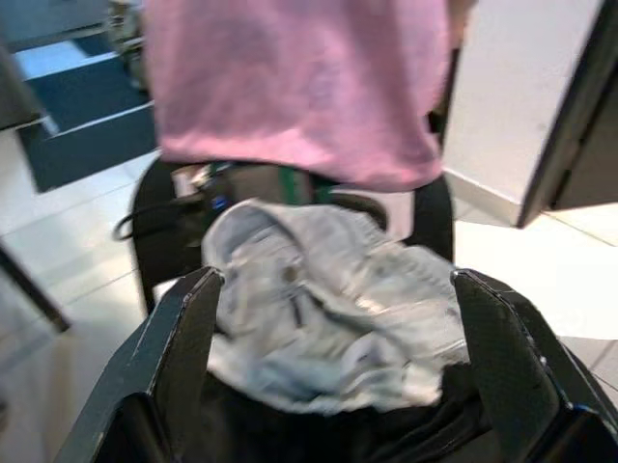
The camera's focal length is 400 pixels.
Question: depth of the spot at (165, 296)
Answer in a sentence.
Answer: Along the camera's viewing axis, the spot at (165, 296) is 8.8 cm out.

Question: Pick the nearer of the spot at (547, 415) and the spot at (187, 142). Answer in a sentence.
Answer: Of the spot at (547, 415) and the spot at (187, 142), the one in front from the camera's view is the spot at (547, 415).

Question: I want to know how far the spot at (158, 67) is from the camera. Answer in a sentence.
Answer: The estimated depth of the spot at (158, 67) from the camera is 43.5 cm.

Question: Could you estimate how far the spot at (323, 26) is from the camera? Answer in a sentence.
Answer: Measured from the camera, the spot at (323, 26) is 33.8 cm away.

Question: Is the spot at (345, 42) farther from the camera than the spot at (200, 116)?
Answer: No

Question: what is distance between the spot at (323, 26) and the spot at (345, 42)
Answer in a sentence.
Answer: The spot at (323, 26) and the spot at (345, 42) are 2.3 cm apart.

